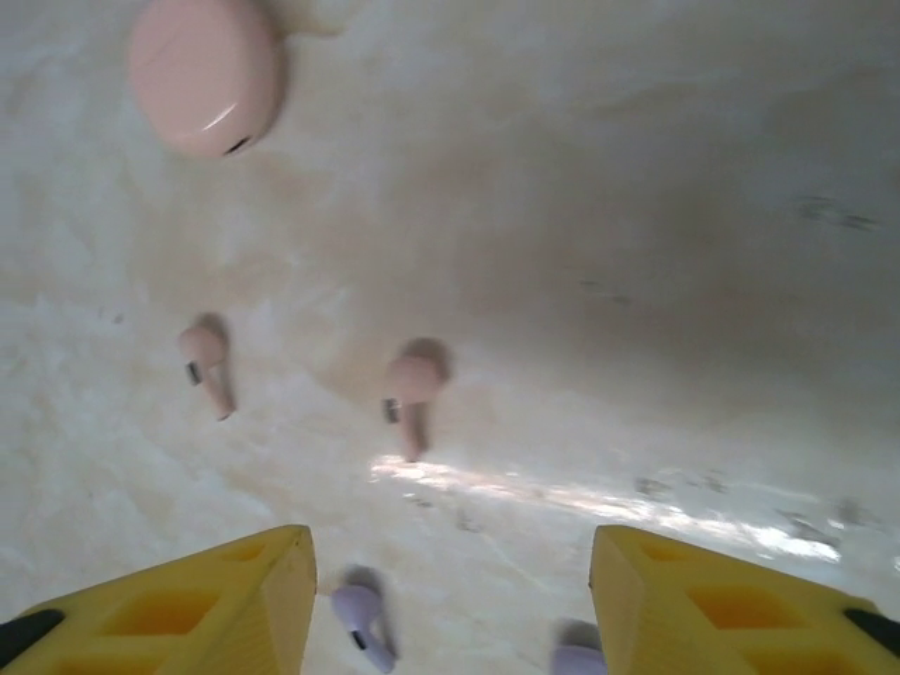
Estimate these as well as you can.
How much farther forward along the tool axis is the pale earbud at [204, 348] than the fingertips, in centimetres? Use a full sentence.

The remaining forward travel before the fingers are even with the pale earbud at [204, 348] is 10.0 centimetres.

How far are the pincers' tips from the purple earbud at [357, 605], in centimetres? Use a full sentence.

The purple earbud at [357, 605] lies roughly 10.3 centimetres from the fingertips.

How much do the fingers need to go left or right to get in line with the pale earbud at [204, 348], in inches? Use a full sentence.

The left/right displacement of the pale earbud at [204, 348] relative to the tool tip is 3.3 inches left.

